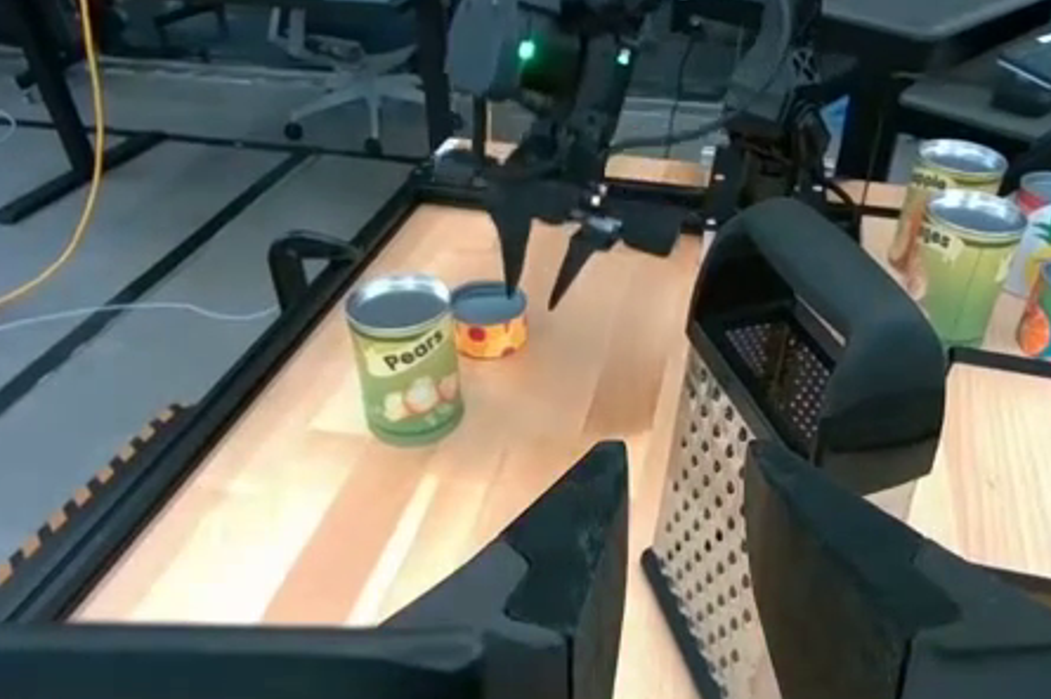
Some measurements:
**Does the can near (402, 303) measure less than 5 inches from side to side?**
Yes

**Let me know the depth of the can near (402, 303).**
Somewhere near 19.2 inches.

